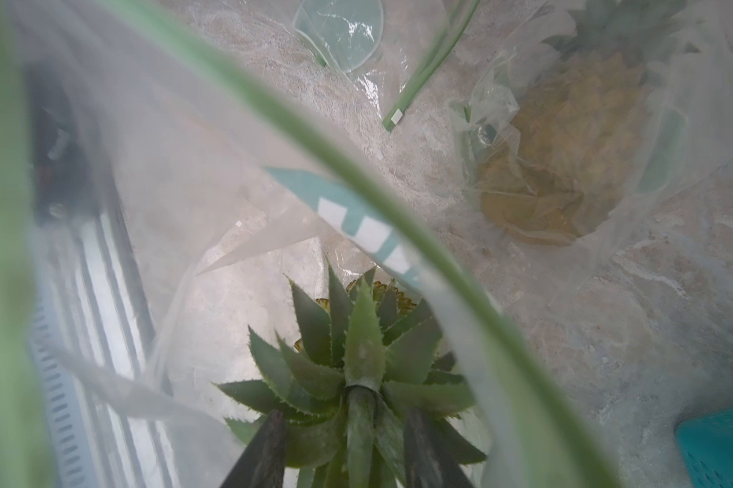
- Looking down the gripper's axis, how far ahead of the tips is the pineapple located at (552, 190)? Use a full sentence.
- The approach-axis offset between the TCP and the pineapple located at (552, 190) is 158 mm.
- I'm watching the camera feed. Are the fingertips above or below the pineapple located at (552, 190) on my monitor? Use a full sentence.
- The fingertips appear below the pineapple located at (552, 190) in the image.
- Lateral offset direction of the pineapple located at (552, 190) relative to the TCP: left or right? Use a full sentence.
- With the gripper as reference, the pineapple located at (552, 190) sits to the right.
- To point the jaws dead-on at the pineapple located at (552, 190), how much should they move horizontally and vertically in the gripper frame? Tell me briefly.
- It's 155 mm right and 28 mm up.
